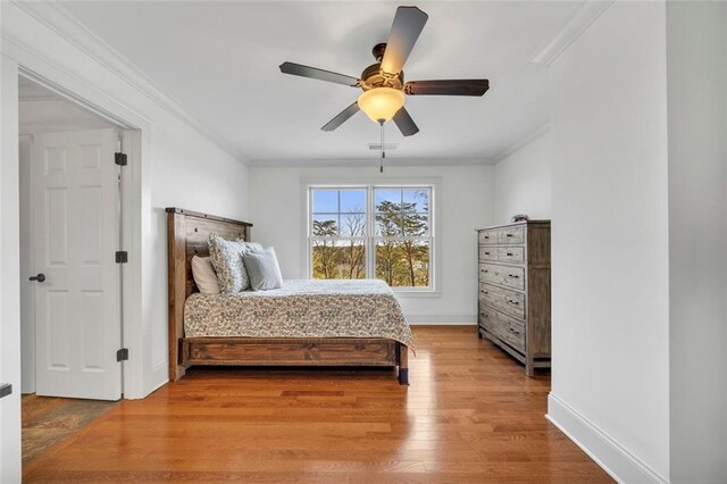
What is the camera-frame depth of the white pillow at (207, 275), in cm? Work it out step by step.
Edge pixels: (198, 255), (210, 294)
Actual size across the view ~ 36.8 cm
Size in the image = sqrt((210 - 198)**2 + (294 - 255)**2) = 41 px
Focal length ~ 340 px
Distance = focal length * actual size / size in the image = 340 * 36.8 / 41 = 305.2 cm
